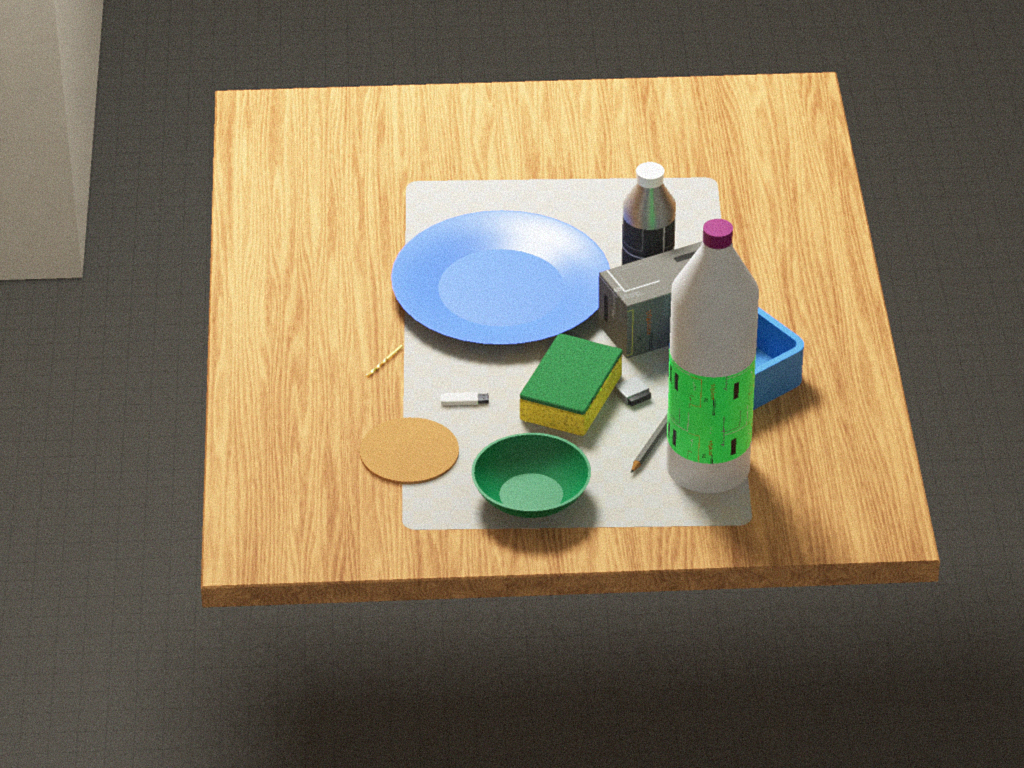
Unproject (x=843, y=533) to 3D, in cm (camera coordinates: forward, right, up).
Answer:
(360.7, 34.0, -15.3)

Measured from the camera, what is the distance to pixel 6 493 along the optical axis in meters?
4.80

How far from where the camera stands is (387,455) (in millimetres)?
3698

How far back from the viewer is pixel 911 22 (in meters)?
5.69

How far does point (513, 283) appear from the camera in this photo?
392.6cm

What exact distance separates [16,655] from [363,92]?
901mm

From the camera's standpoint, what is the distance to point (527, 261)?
395.8 centimetres

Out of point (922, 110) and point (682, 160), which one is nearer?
point (682, 160)

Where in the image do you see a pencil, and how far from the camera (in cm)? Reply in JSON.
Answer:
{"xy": [650, 444], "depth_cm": 370.2}

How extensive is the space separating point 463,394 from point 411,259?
0.772 feet

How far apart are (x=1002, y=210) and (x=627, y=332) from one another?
63.85 inches

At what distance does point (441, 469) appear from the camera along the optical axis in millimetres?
3680

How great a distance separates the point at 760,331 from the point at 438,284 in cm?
37.1

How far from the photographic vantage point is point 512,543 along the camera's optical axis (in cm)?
359.7

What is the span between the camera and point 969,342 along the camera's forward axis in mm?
5046

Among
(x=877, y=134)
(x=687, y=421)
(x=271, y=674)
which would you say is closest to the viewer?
(x=687, y=421)

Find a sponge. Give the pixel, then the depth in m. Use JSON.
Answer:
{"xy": [571, 384], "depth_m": 3.738}

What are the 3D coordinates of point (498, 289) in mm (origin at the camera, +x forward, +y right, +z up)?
(3918, -15, 105)

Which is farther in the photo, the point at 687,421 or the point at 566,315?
the point at 566,315
